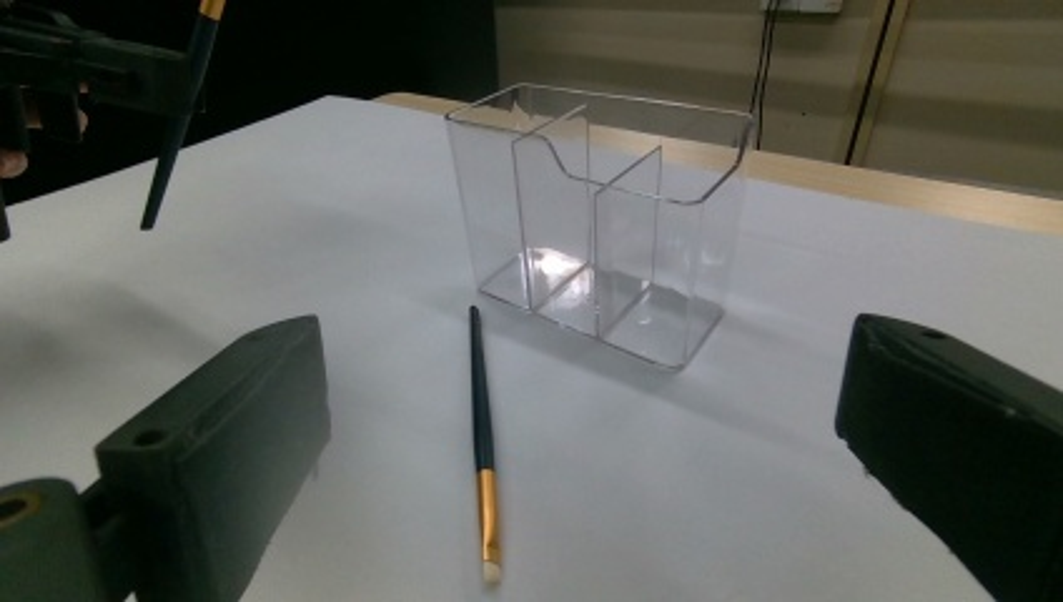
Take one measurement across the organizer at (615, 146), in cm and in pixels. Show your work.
Real size ≈ 11.4 cm
Edges: (570, 328), (603, 97)
Apparent size = √((603 − 570)² + (328 − 97)²) = 233 px
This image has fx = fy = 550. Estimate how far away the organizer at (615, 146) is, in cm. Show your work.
Distance = focal length × real size ÷ apparent size = 550 × 11.4 ÷ 233 = 26.9 cm
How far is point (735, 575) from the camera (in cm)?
17.5
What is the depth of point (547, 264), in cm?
26.0
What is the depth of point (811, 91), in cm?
132.2
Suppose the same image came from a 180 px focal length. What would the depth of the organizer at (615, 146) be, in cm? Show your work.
Distance = focal length × real size ÷ apparent size = 180 × 11.4 ÷ 233 = 8.8 cm
